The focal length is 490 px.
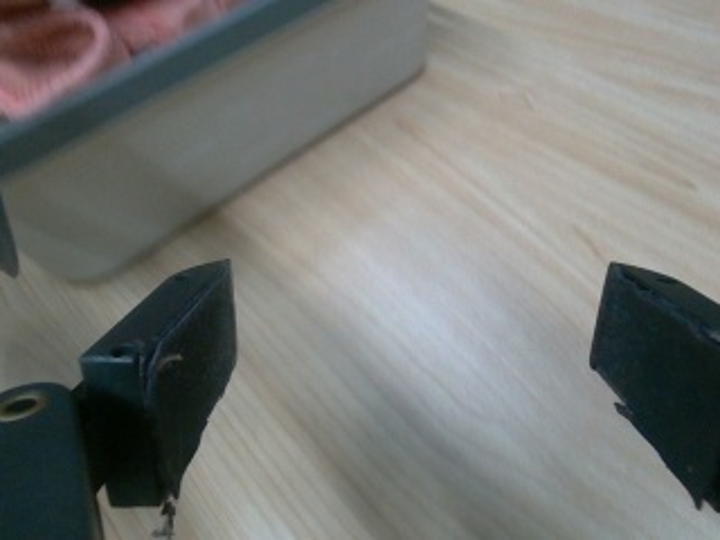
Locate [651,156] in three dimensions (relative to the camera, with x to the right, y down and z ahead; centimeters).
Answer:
(14.5, -5.7, 24.0)

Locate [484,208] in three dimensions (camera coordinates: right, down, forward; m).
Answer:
(0.060, -0.030, 0.234)

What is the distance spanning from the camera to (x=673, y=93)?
26.4 centimetres

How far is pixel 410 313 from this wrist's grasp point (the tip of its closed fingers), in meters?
0.10

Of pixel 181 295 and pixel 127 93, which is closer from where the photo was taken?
pixel 181 295

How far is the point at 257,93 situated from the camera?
8.81 inches

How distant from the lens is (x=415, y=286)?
214 mm

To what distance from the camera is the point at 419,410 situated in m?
0.18

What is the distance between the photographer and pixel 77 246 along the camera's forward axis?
21.4 cm

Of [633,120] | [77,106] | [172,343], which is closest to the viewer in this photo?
[172,343]

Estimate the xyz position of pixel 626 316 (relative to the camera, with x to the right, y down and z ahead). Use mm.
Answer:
(46, 8, 83)

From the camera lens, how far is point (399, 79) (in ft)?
0.94

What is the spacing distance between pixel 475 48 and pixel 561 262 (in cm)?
16.9

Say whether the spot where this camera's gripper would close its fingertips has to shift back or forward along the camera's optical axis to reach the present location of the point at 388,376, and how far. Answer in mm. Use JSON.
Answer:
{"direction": "forward", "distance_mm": 80}

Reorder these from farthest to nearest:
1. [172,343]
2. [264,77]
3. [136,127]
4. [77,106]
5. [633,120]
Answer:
[633,120] → [264,77] → [136,127] → [77,106] → [172,343]

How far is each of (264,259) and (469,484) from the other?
0.13 metres

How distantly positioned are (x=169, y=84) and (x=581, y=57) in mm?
238

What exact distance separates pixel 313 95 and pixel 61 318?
6.37 inches

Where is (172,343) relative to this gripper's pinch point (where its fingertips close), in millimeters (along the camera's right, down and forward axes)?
(-34, 3, -50)

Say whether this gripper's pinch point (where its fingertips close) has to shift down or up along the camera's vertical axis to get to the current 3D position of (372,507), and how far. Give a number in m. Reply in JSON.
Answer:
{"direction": "down", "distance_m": 0.075}

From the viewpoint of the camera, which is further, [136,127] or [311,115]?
[311,115]

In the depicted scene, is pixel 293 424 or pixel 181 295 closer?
pixel 181 295

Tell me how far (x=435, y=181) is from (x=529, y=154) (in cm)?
5.2

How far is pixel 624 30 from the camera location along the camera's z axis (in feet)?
0.99

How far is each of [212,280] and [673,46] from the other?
0.33m

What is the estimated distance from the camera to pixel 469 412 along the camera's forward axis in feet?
0.59

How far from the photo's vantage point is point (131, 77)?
0.586 ft
